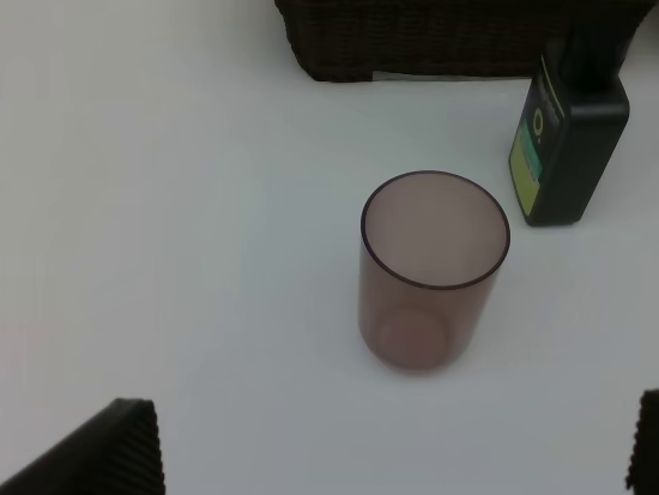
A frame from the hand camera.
Query: If the translucent mauve plastic cup tows the dark green bottle @ (574, 121) behind it, which way is the pair heading in the image, right or left?
Result: left
Query: Suppose the left side of the image were blacked out. Would the translucent mauve plastic cup be hidden?
Result: no
Query: Suppose the gripper picks items starting from the bottom of the frame and working up. Which of the dark green bottle @ (574, 121) or the translucent mauve plastic cup does it pick second?
Result: the dark green bottle
Query: If pixels are streamed from the bottom row upward, does the translucent mauve plastic cup arrive before the dark green bottle @ (574, 121)?
Result: yes
